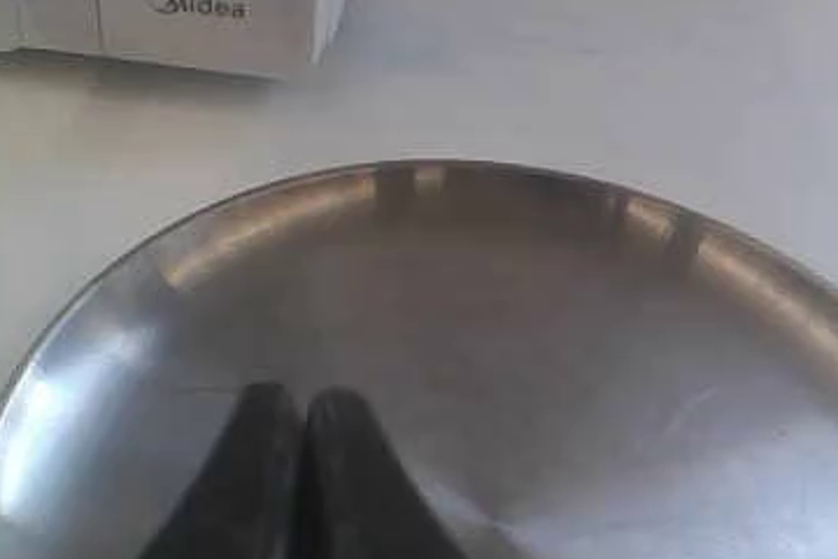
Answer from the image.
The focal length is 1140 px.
Query: State whether the tray located at (657, 429) appears left or right of the gripper.
Result: right
Query: depth from camera for the tray located at (657, 429)
[inches]
Result: 11.8
